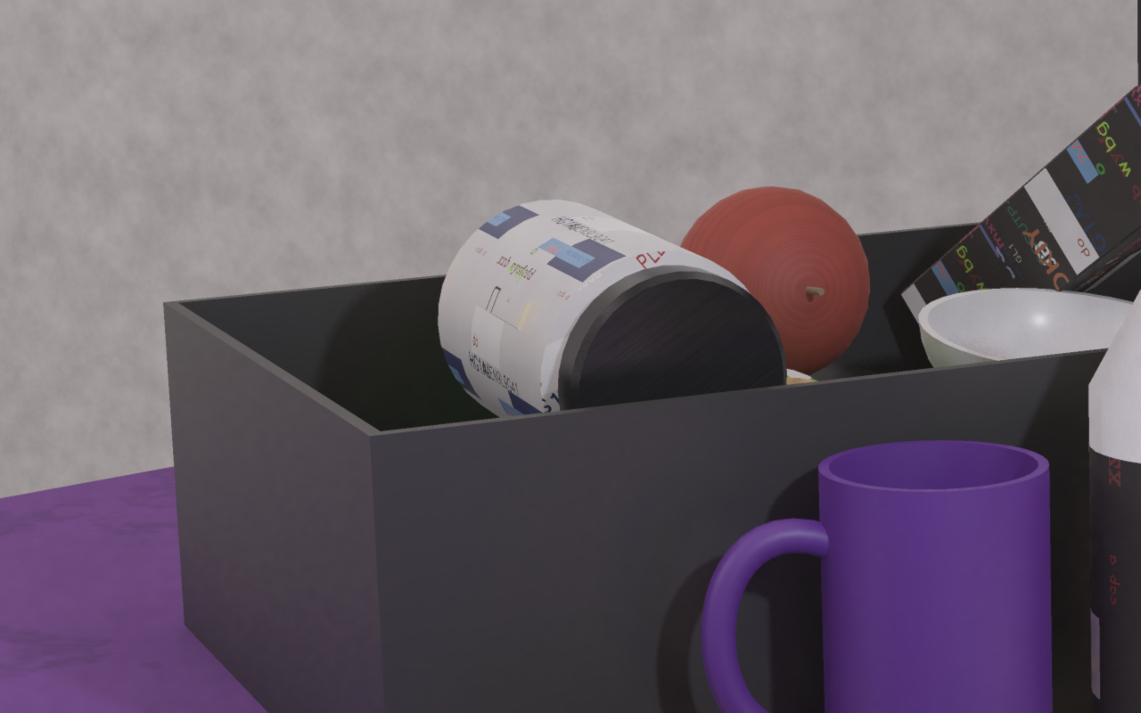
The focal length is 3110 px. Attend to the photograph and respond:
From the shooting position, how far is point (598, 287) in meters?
0.936

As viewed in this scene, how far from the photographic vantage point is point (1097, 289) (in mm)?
1239

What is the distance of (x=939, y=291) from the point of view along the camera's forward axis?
1.164 metres

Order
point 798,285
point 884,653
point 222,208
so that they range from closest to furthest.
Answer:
point 884,653 → point 798,285 → point 222,208

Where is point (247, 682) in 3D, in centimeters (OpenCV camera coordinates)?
(-10.9, 11.0, 105.1)

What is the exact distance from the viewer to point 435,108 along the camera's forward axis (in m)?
4.004

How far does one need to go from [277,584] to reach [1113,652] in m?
0.270

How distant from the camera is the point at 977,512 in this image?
86.4 centimetres

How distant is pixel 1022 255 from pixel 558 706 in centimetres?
29.3

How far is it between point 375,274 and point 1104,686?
3.221 m

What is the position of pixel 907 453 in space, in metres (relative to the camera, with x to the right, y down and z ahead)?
(0.100, 0.029, 0.924)

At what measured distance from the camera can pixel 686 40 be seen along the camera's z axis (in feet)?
12.537

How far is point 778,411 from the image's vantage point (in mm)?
918

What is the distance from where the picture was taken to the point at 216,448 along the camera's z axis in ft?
3.476

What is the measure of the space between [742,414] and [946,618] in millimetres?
91

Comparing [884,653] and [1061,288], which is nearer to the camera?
[884,653]

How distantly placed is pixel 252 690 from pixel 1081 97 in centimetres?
268.2

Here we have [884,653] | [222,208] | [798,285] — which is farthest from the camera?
[222,208]

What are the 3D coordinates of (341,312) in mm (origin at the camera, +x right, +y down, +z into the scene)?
(-83, -16, 1135)

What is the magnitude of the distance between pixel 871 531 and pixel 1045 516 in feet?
0.171

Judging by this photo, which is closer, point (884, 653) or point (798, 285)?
point (884, 653)

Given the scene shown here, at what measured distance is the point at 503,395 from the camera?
98.1 centimetres
